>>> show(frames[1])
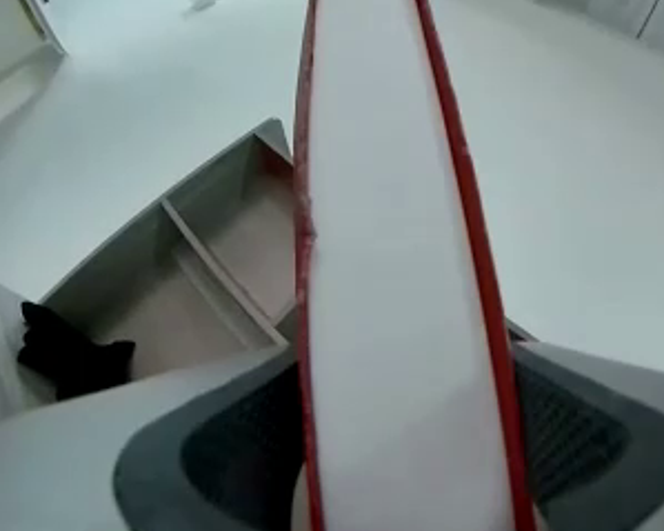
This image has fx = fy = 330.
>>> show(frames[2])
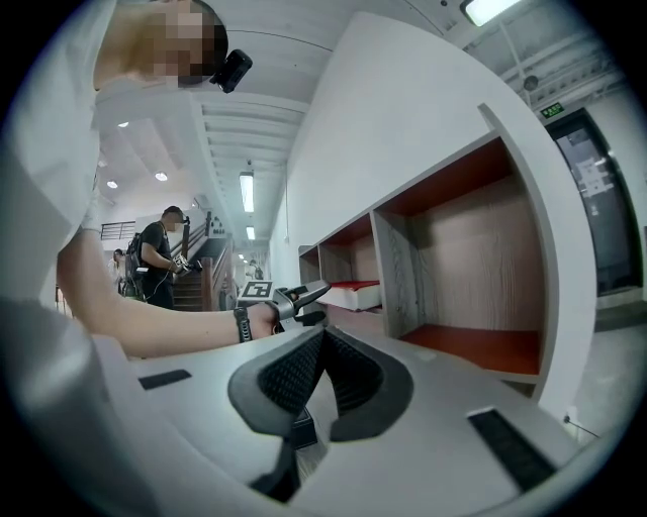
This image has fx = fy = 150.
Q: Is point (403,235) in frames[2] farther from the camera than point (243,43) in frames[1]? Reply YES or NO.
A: NO
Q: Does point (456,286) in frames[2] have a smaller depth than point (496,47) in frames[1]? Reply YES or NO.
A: YES
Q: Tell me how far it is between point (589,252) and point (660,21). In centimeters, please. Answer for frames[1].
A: 134.7
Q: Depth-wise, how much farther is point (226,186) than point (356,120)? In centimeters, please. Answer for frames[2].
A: 202.0
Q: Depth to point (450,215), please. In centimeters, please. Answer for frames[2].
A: 26.5
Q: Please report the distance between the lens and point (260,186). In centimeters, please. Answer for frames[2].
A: 277.8
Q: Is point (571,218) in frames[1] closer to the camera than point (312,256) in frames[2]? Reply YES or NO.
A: YES
